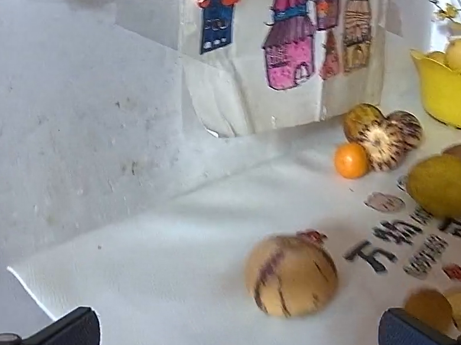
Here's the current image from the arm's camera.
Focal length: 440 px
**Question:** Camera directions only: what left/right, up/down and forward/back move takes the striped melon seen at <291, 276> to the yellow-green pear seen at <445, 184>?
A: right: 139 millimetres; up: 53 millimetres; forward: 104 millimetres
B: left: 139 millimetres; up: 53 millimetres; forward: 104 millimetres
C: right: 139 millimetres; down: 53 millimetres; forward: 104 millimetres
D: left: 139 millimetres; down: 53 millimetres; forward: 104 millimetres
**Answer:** A

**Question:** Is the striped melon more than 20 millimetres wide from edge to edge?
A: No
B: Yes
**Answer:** B

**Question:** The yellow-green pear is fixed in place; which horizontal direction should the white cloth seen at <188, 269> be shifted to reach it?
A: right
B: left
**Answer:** A

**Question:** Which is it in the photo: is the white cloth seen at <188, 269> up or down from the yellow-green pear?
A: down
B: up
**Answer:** A

